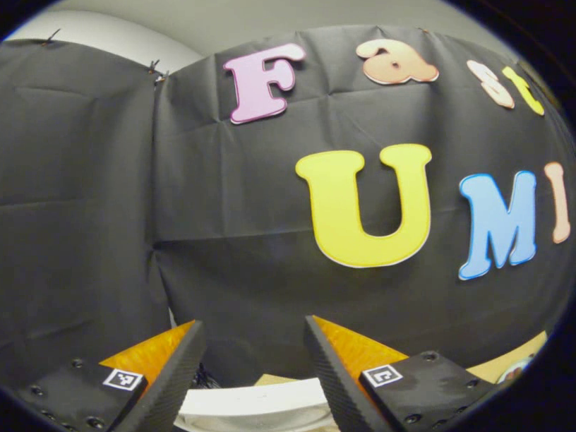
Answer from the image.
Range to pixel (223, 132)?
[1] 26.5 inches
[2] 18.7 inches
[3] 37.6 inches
1
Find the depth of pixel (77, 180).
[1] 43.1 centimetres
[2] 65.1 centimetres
1
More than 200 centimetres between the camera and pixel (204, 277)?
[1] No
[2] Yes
1
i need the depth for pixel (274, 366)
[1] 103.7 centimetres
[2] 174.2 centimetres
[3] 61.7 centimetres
3
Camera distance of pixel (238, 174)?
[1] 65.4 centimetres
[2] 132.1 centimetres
1
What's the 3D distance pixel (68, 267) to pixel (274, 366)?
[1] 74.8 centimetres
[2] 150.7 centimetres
1
